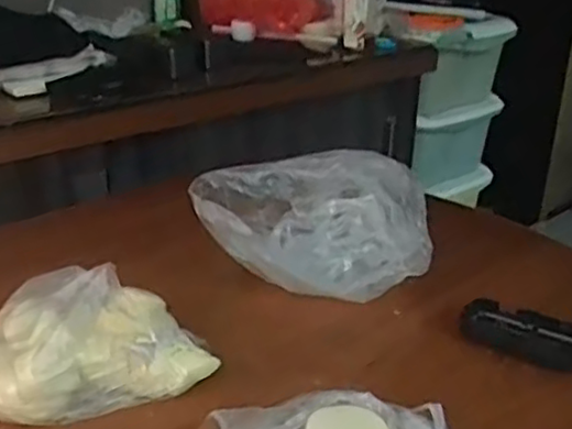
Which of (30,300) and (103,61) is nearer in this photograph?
(30,300)

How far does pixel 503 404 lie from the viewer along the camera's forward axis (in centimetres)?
60.7

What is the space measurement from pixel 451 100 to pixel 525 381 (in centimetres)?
110.7

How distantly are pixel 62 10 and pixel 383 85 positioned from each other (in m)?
0.63

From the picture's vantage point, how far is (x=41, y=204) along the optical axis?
39.80 inches

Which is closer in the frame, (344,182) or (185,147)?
(344,182)

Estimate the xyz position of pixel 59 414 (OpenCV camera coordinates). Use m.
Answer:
(-0.173, 0.153, 0.554)

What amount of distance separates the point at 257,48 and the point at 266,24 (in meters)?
0.06

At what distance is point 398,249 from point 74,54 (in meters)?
0.66

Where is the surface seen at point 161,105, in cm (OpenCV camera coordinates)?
(-19.8, -17.4, 115.4)

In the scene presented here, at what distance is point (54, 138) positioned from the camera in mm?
988

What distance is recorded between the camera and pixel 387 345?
68.3 centimetres

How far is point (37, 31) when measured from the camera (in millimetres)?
1124

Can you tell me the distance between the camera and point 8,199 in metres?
0.99

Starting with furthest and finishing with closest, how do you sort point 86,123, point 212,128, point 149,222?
point 212,128 → point 86,123 → point 149,222

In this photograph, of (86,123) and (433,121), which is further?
(433,121)

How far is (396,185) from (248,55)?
649 millimetres

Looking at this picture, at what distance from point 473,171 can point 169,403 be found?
1.39m

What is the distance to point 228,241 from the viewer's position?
672mm

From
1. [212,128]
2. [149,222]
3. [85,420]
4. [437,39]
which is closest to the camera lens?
[85,420]

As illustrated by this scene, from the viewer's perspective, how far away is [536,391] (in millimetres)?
617

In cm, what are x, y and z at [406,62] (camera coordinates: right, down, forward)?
(24.2, -30.6, 146.1)

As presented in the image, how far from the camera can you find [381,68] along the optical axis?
1446 millimetres
